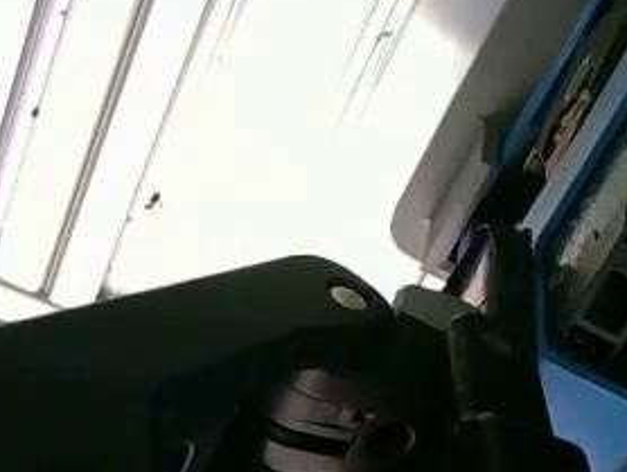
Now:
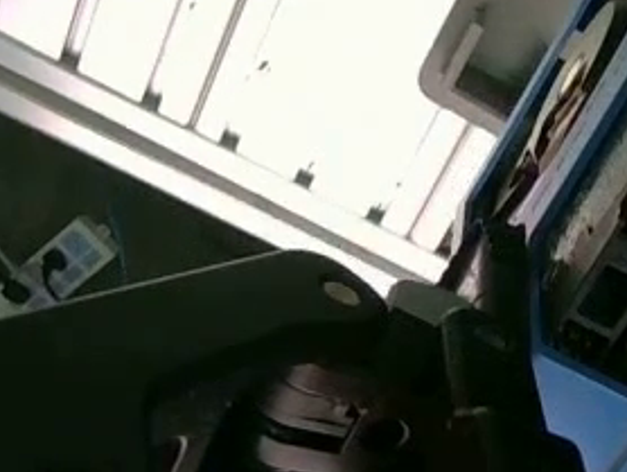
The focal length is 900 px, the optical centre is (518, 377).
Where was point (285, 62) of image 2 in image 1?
[184, 198]
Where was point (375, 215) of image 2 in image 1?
hidden
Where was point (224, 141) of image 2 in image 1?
hidden
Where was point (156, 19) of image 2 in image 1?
out of view
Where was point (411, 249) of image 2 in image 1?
hidden
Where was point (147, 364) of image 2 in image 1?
on the gripper
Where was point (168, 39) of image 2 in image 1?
out of view
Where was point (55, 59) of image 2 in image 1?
out of view
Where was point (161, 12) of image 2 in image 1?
out of view
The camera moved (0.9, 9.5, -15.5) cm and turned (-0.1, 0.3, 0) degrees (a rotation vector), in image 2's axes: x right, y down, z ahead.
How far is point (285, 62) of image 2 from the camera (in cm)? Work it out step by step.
Match in image 1: (184, 198)
Lens distortion: small
With the camera's turn undone = (184, 198) rotated by (0.1, -0.3, 0) degrees = (179, 196)
Disparity in y = 196 - 62 = 134 px
Pixels from centre = 196 - 377 = -181 px
Depth = (focal length · move down - pixels from centre · move ahead) / disparity = (900 · 9.5 - (-181) · (-15.5)) / 134 = (8550 - 2805.5) / 134 = 5744.5 / 134 = 42.9 cm
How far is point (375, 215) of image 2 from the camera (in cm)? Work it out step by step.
Match in image 1: hidden, so can't triangulate
Depth ≈ 46.4 cm
